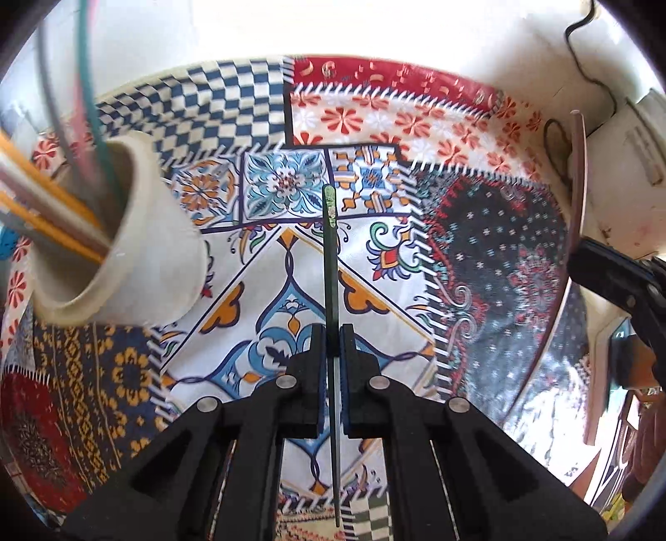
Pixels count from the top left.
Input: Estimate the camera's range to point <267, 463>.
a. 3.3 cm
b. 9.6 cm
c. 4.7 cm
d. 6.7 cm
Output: c
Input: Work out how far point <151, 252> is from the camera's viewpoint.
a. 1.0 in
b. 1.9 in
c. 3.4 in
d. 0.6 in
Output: c
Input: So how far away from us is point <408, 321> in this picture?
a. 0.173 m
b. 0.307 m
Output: a
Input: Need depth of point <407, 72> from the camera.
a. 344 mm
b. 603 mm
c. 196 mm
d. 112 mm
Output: c
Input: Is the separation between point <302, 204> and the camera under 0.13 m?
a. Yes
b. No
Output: b
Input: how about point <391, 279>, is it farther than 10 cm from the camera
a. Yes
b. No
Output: a
